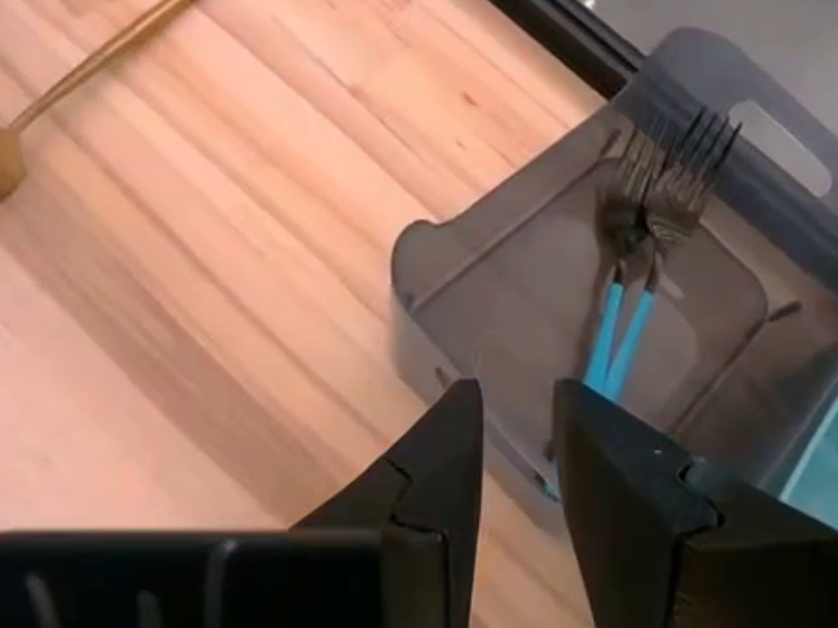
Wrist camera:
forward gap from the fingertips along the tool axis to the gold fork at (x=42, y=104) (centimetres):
19
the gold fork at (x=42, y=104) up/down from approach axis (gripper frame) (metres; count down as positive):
-0.04
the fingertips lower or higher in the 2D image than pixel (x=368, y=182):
lower
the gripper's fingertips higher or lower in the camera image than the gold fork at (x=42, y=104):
lower
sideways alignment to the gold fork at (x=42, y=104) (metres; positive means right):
-0.20
